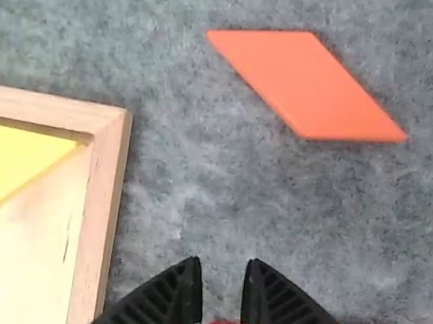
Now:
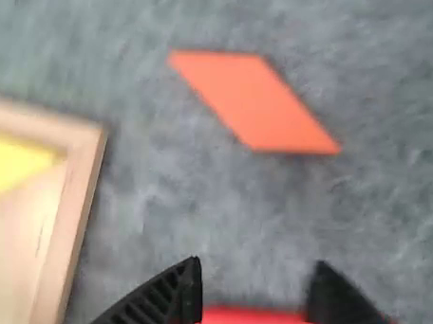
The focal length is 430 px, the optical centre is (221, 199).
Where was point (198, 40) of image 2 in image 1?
[239, 16]
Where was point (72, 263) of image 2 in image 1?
[103, 273]
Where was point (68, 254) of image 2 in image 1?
[98, 262]
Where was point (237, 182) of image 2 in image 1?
[286, 177]
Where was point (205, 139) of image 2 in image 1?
[248, 129]
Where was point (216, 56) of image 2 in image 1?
[260, 33]
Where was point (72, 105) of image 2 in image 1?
[99, 96]
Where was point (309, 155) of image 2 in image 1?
[368, 144]
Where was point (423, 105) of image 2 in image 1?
out of view
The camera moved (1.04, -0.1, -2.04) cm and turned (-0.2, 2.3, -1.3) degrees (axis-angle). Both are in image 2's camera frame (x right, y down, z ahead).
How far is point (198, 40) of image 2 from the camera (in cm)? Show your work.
In image 1: (239, 16)
Lens distortion: small
Corrected for the turn = (239, 16) rotated by (0.2, -2.3, 1.3) degrees = (226, 15)
Disparity in x = 226 - 198 = 28 px
Pixels from centre = 226 - 221 = 5 px
Depth = (focal length * move right - pixels from centre * move ahead) / disparity = (430 * 1.04 - 5 * (-2.04)) / 28 = (447.2 - (-10.2)) / 28 = 457.4 / 28 = 16.3 cm
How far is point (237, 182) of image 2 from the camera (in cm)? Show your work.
In image 1: (286, 177)
Lens distortion: small
Corrected for the turn = (286, 177) rotated by (0.2, -2.3, 1.3) degrees = (269, 177)
Disparity in x = 269 - 237 = 32 px
Pixels from centre = 269 - 221 = 48 px
Depth = (focal length * move right - pixels from centre * move ahead) / disparity = (430 * 1.04 - 48 * (-2.04)) / 32 = (447.2 - (-97.92)) / 32 = 545.12 / 32 = 17.0 cm
